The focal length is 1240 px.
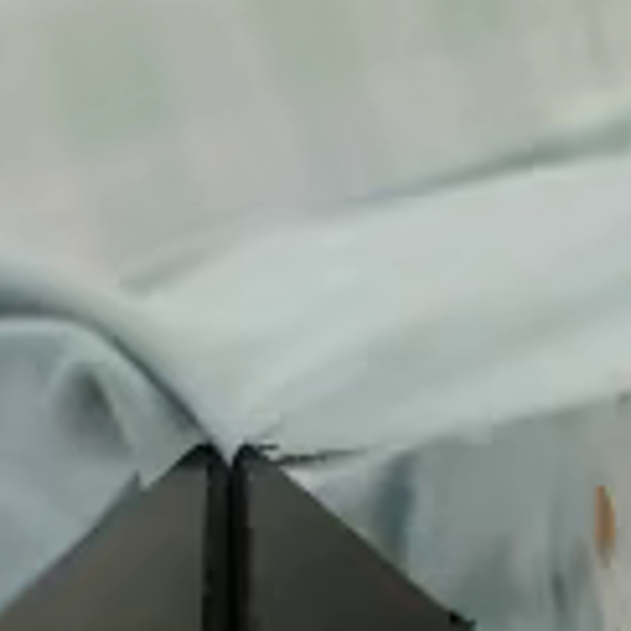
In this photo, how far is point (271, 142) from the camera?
1.293 ft

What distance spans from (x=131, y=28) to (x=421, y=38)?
0.114 m

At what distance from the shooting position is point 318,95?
1.334 ft

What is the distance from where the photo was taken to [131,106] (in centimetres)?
36.5

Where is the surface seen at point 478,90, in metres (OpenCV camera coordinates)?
(0.058, -0.081, 0.449)

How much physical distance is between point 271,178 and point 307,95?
0.106 feet

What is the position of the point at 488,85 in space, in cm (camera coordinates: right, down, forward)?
(6.2, -8.3, 45.2)

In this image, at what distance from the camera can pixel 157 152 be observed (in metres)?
0.369

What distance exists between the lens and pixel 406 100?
42.9 cm

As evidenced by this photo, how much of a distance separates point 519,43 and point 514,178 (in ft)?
0.174

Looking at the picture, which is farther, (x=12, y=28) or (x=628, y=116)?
(x=628, y=116)

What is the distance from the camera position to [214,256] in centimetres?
37.6

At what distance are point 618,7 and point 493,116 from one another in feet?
0.285

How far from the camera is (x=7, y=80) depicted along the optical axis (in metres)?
0.343

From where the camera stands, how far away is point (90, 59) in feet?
1.176

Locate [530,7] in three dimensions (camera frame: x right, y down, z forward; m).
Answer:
(0.080, -0.115, 0.468)

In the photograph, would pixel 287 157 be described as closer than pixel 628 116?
Yes

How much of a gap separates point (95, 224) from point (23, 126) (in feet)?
0.113

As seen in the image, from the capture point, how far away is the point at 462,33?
447mm

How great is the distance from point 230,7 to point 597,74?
16.8cm
